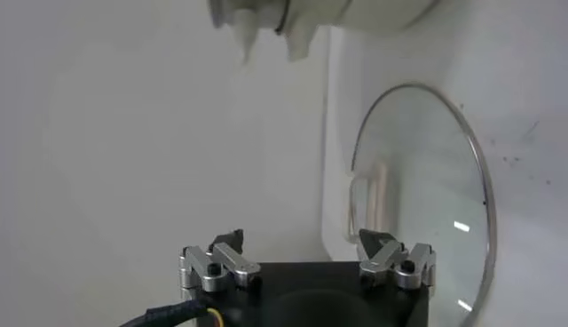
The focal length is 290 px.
range the spot at column 282, row 146 to the cover located at column 426, row 195	397mm
distance camera to the spot at column 201, row 219	671mm
est. distance the spot at column 253, row 77 to the spot at column 171, row 160	252mm
the cover located at column 426, row 195 depth value	303mm
the spot at column 462, row 39 distance from viewpoint	250mm
